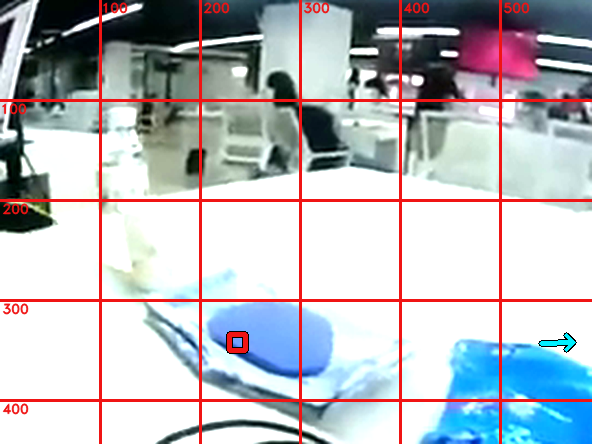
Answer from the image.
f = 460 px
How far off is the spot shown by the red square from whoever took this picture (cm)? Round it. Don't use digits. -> thirty-seven centimetres
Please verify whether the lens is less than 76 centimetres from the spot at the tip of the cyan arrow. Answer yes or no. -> yes
